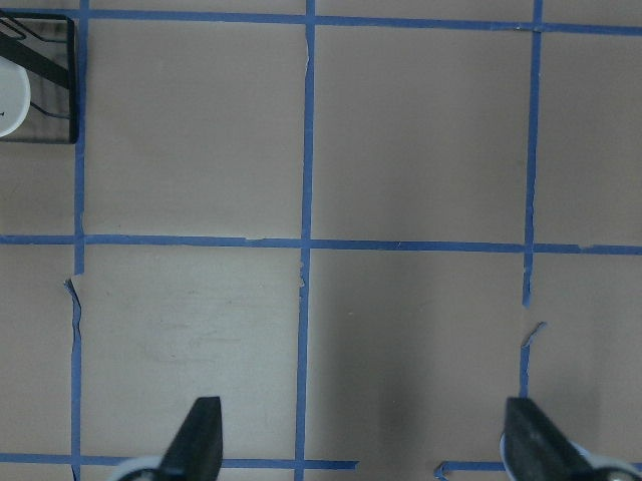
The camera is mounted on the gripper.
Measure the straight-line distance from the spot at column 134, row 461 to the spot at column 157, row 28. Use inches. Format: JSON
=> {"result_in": 18.2}
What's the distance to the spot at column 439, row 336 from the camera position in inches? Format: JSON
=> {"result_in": 19.7}
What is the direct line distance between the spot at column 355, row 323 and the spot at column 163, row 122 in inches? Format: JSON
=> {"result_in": 11.7}
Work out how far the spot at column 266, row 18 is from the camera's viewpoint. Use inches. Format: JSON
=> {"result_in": 19.4}
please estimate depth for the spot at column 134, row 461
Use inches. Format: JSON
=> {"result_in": 19.6}
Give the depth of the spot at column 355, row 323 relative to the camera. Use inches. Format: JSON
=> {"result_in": 19.7}
